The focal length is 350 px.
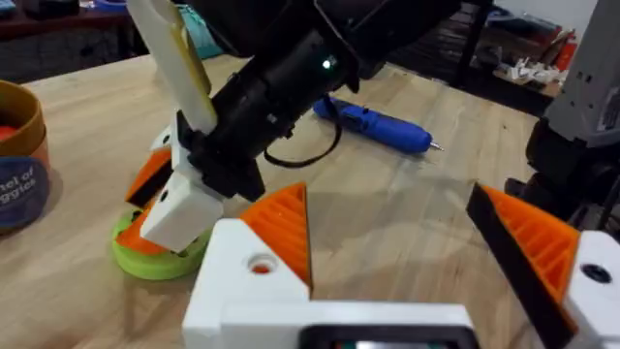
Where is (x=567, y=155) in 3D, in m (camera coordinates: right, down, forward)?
(0.265, -0.023, 0.360)

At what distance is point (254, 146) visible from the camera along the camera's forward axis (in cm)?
26.8

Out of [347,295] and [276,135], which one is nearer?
[276,135]

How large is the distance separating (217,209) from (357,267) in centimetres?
17.3

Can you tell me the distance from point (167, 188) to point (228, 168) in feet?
0.163

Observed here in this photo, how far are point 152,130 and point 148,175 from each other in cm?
22.4

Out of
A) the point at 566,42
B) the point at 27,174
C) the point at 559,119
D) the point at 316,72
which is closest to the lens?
the point at 316,72

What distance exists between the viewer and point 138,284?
30.2 cm

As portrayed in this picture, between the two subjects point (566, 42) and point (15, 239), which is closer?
point (15, 239)

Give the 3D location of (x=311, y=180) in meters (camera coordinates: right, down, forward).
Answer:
(0.006, 0.004, 0.470)

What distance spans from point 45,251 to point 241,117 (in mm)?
222

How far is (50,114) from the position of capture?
0.480 m

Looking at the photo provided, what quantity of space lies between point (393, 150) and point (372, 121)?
59 mm

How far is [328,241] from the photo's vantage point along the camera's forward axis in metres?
0.386

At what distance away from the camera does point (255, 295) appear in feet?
0.318

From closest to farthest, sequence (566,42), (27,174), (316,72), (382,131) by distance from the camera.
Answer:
(316,72) < (27,174) < (382,131) < (566,42)

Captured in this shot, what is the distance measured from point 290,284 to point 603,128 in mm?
368

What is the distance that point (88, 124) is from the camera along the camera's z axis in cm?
47.8

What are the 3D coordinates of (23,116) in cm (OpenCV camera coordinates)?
(-27.7, -6.0, 34.4)

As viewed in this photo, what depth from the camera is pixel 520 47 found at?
1.573 metres

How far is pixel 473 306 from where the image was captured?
1.149 ft

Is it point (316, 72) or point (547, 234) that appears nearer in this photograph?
point (547, 234)

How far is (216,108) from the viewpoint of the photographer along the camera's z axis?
0.847ft
